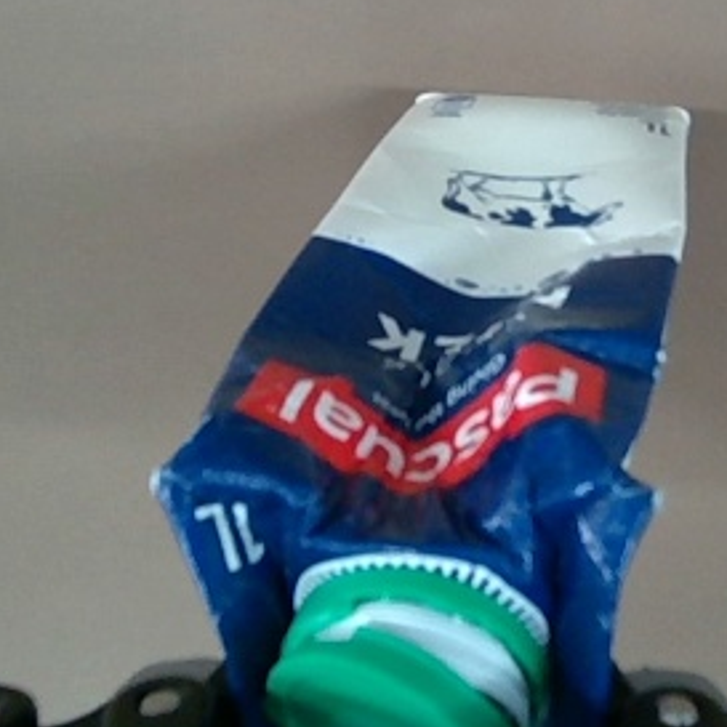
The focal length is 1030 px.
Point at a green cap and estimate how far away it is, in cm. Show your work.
Position in the image: (408, 683)
Edge pixels: (275, 668), (531, 720)
Span in pixels = sqrt((531 - 275)**2 + (720 - 668)**2) = 261 px
Real span ~ 2.7 cm
Depth = focal length * real span / span in pixels = 1030 * 2.7 / 261 = 10.7 cm
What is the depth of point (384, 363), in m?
0.14
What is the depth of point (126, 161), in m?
0.33
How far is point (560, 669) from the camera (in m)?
0.11
